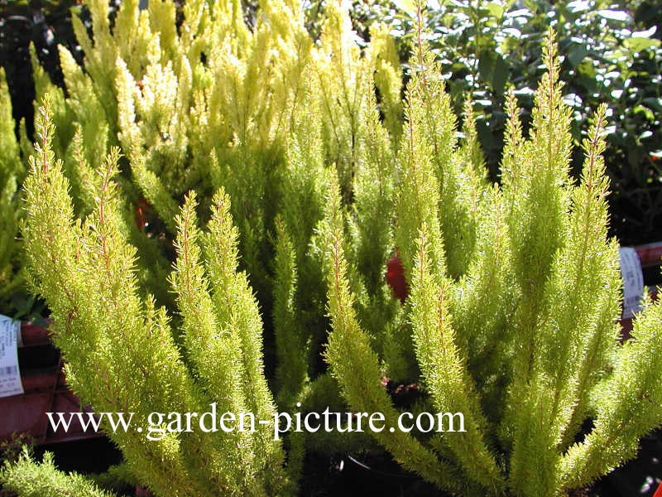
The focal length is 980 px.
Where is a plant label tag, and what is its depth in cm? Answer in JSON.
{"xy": [630, 281], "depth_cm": 106.5}
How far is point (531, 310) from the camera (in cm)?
81.2
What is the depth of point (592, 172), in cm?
74.7
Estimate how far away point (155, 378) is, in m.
0.754
